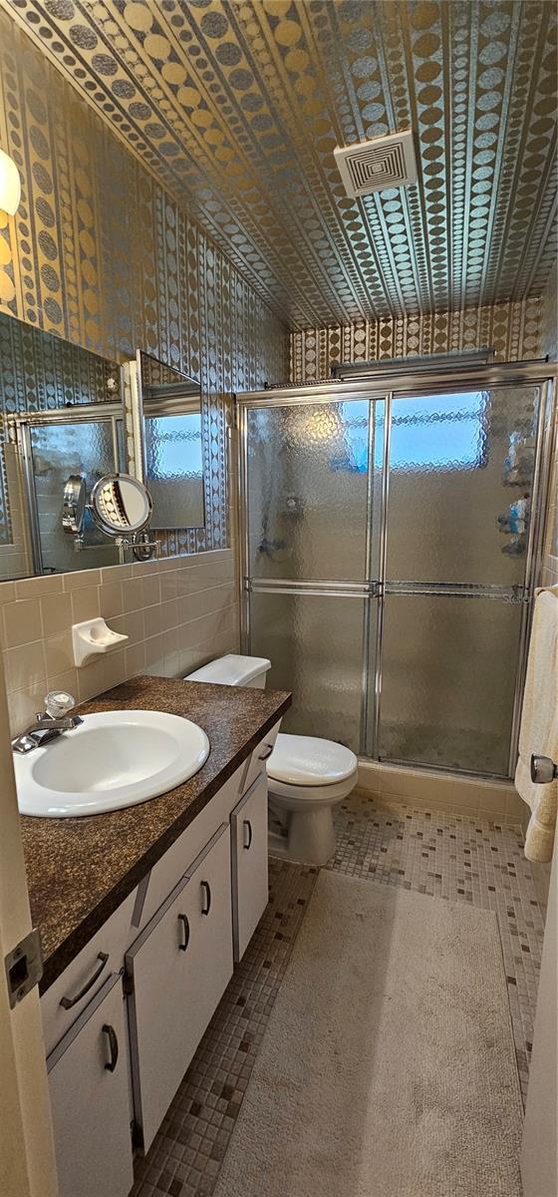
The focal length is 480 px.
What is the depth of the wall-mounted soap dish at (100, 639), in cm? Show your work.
Edges: (74, 664), (127, 635)
Physical span: about 17.4 cm
Span in the image = sqrt((127 - 74)^2 + (664 - 635)^2) = 60 px
Distance from the camera = focal length * physical span / span in the image = 480 * 17.4 / 60 = 139.2 cm
